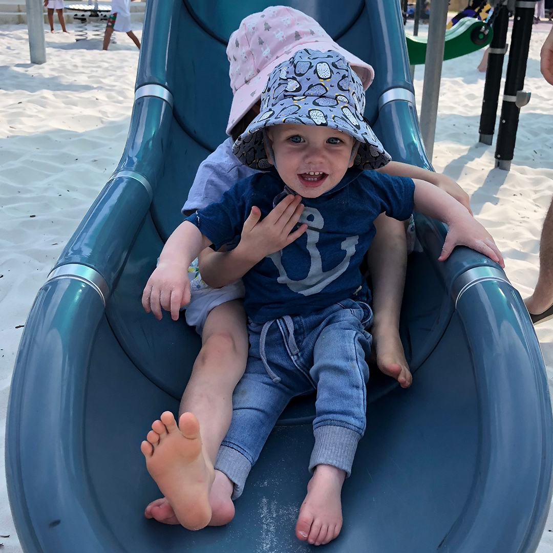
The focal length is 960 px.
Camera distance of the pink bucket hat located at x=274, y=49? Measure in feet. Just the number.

5.7

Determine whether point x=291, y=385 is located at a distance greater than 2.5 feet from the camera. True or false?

True.

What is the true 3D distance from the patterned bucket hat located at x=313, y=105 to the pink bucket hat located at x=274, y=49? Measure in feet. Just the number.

1.1

